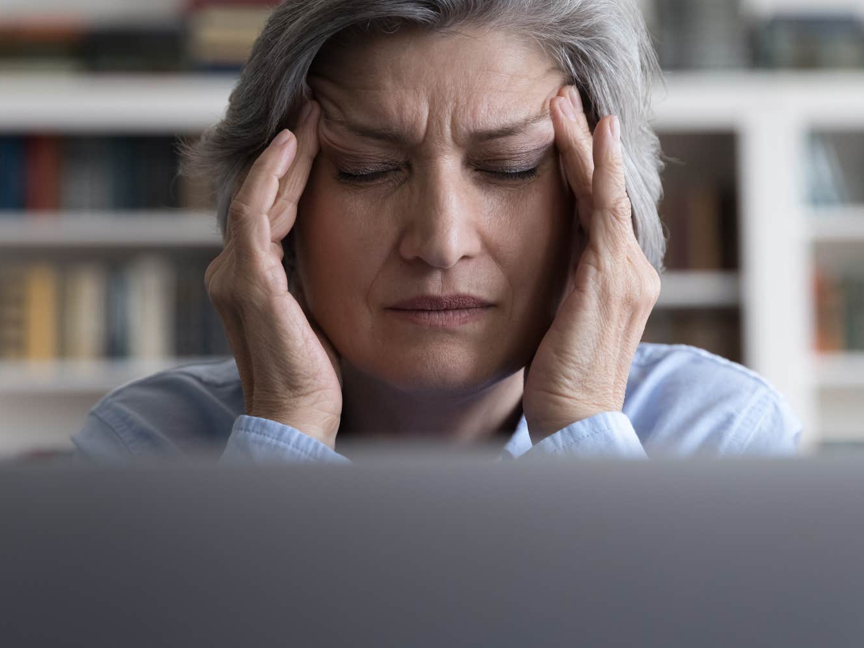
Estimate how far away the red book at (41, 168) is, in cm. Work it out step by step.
Opposite edges: (43, 135), (43, 210)
Physical size ≈ 20.6 cm
Size in pixels = 210 − 135 = 75 px
Focal length ≈ 1120 px
Distance from the camera = focal length × physical size ÷ size in pixels = 1120 × 20.6 ÷ 75 = 307.6 cm
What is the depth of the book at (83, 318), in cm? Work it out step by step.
Opposite edges: (85, 264), (82, 361)
Physical size ≈ 26.3 cm
Size in pixels = √((85 − 82)² + (361 − 264)²) = 97 px
Distance from the camera = focal length × physical size ÷ size in pixels = 1120 × 26.3 ÷ 97 = 303.7 cm
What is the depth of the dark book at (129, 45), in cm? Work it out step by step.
Opposite edges: (74, 49), (184, 49)
Physical size ≈ 29.6 cm
Size in pixels = 184 − 74 = 110 px
Distance from the camera = focal length × physical size ÷ size in pixels = 1120 × 29.6 ÷ 110 = 301.4 cm
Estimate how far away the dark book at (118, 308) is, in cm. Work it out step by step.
Opposite edges: (116, 267), (116, 360)
Physical size ≈ 25.2 cm
Size in pixels = 360 − 267 = 93 px
Distance from the camera = focal length × physical size ÷ size in pixels = 1120 × 25.2 ÷ 93 = 303.5 cm
